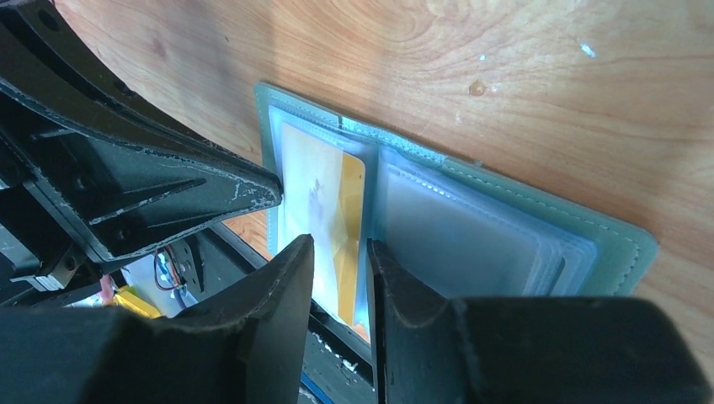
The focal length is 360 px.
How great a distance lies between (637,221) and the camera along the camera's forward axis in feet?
0.287

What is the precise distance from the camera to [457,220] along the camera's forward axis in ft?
0.381

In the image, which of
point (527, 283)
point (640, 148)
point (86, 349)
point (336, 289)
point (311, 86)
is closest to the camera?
point (86, 349)

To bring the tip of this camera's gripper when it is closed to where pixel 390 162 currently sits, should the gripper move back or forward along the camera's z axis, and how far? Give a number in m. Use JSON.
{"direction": "back", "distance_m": 0.021}

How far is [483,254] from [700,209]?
52mm

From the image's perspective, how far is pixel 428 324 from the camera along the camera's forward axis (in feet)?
0.141

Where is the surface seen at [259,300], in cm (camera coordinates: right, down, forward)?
(-2.1, 2.3, 8.1)

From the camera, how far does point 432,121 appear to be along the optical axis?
0.380 ft

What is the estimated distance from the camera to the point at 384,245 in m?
0.130

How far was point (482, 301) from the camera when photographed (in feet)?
0.111

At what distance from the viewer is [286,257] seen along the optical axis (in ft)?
0.380

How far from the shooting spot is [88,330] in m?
0.032

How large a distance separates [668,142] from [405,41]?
0.236 feet

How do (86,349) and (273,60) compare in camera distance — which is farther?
(273,60)

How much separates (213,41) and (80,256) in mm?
120

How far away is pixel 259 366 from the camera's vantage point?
68mm

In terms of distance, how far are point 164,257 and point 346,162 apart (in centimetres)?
33.6

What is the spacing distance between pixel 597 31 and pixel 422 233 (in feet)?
0.247

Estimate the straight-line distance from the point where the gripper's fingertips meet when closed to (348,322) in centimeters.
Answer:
4.6

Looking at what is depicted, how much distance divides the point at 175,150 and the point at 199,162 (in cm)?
1.1

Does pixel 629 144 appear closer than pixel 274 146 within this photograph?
Yes

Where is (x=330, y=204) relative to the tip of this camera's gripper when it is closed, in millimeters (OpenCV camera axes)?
(-4, -16, 4)

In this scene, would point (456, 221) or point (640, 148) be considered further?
point (456, 221)

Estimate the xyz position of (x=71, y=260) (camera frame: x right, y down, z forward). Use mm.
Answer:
(-122, 26, 155)

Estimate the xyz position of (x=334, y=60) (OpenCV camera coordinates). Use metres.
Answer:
(-0.007, -0.052, 0.134)

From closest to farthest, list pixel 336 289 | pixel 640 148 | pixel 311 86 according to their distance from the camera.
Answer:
pixel 640 148 < pixel 311 86 < pixel 336 289

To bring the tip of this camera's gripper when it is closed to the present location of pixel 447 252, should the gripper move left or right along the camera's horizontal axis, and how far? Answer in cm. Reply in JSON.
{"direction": "right", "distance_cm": 3.8}
